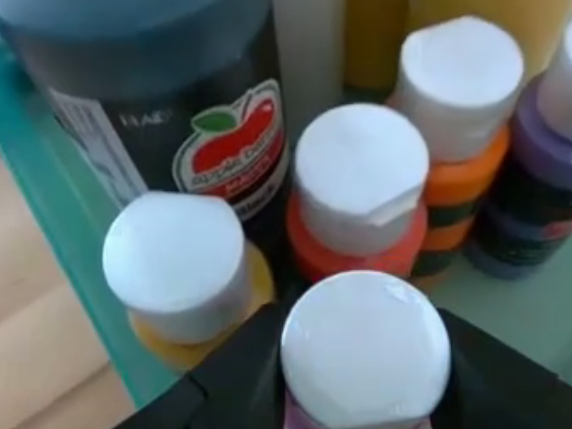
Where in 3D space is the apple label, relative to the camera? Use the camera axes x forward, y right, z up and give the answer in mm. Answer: (111, -14, 18)
